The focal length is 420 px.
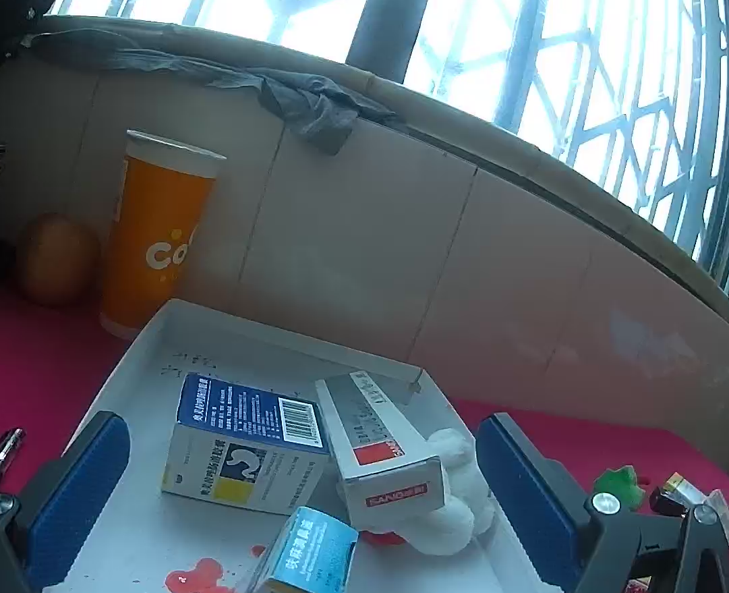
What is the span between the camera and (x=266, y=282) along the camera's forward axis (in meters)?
0.396

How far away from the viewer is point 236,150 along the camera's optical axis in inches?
13.94

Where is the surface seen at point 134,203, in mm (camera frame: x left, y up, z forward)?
(170, 71, 271)

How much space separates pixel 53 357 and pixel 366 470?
0.237 meters

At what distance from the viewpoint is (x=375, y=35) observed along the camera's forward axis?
0.468 metres

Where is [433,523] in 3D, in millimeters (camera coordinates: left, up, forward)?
(-37, -111, 182)

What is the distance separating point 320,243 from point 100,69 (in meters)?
0.285

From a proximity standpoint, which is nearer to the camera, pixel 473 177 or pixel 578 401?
pixel 473 177

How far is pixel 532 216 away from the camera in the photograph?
438 millimetres

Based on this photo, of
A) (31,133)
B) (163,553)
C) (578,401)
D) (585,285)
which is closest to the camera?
(163,553)

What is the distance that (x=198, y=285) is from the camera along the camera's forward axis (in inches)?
15.05

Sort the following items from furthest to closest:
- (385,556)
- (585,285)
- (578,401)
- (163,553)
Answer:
(578,401) > (585,285) > (385,556) > (163,553)

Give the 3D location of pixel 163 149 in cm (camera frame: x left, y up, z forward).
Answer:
(14.1, 10.6, 25.9)

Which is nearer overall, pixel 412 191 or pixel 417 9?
pixel 412 191

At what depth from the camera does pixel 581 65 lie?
24.97 inches

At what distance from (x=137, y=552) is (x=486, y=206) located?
0.421 meters

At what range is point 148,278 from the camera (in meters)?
0.296

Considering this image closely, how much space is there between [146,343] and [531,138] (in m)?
0.676

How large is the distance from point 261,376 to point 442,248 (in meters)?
0.221

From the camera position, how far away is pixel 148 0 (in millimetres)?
456

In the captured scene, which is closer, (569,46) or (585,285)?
(585,285)

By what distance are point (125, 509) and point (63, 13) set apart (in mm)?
725

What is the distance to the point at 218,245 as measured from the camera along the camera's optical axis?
37.6 centimetres
